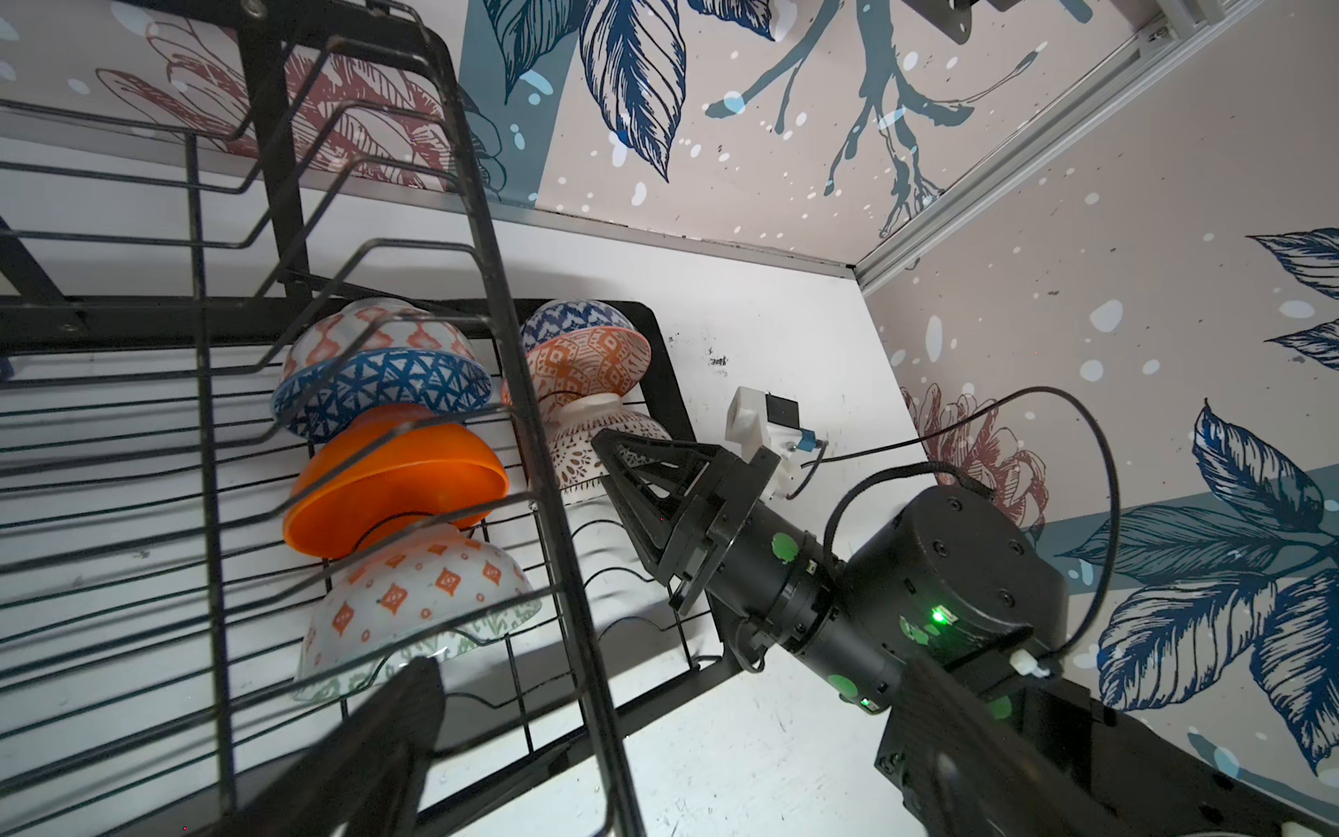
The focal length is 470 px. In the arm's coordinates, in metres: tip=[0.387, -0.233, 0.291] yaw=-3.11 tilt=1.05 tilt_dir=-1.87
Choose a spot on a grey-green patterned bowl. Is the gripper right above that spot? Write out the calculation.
Grey-green patterned bowl: pixel (420, 602)
Where the gripper would land: (451, 683)
Offset right in the picture ≈ -0.036 m
Offset up in the picture ≈ 0.030 m
Picture right, in the arm's axes = (cos(yaw), sin(yaw)) = (cos(-3.11), sin(-3.11)) = (-1.000, -0.032)
Picture up, in the arm's axes = (-sin(yaw), cos(yaw)) = (0.032, -1.000)
Move = offset right * picture right + offset up * picture up = -0.036 * (-1.000, -0.032) + 0.030 * (0.032, -1.000) = (0.037, -0.029) m
Target = tip + move = (0.387, -0.233) + (0.037, -0.029) = (0.424, -0.262) m
Length of the move = sqrt(0.037^2 + (-0.029)^2) = 0.047 m
Lined up (within 0.02 m)? 0.047 >= 0.02, so no
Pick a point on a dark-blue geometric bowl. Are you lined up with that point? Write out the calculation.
Dark-blue geometric bowl: pixel (384, 377)
Where the gripper would land: (451, 683)
Offset right in the picture ≈ -0.077 m
Offset up in the picture ≈ 0.139 m
Picture right, in the arm's axes = (cos(yaw), sin(yaw)) = (cos(-3.11), sin(-3.11)) = (-1.000, -0.032)
Picture up, in the arm's axes = (-sin(yaw), cos(yaw)) = (0.032, -1.000)
Move = offset right * picture right + offset up * picture up = -0.077 * (-1.000, -0.032) + 0.139 * (0.032, -1.000) = (0.081, -0.137) m
Target = tip + move = (0.387, -0.233) + (0.081, -0.137) = (0.468, -0.370) m
Length of the move = sqrt(0.081^2 + (-0.137)^2) = 0.159 m
Lined up (within 0.02 m)? 0.159 >= 0.02, so no
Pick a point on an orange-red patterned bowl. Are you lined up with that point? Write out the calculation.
Orange-red patterned bowl: pixel (579, 363)
Where the gripper would land: (451, 683)
Offset right in the picture ≈ 0.039 m
Offset up in the picture ≈ 0.196 m
Picture right, in the arm's axes = (cos(yaw), sin(yaw)) = (cos(-3.11), sin(-3.11)) = (-1.000, -0.032)
Picture up, in the arm's axes = (-sin(yaw), cos(yaw)) = (0.032, -1.000)
Move = offset right * picture right + offset up * picture up = 0.039 * (-1.000, -0.032) + 0.196 * (0.032, -1.000) = (-0.033, -0.197) m
Target = tip + move = (0.387, -0.233) + (-0.033, -0.197) = (0.354, -0.430) m
Length of the move = sqrt((-0.033)^2 + (-0.197)^2) = 0.200 m
Lined up (within 0.02 m)? 0.200 >= 0.02, so no
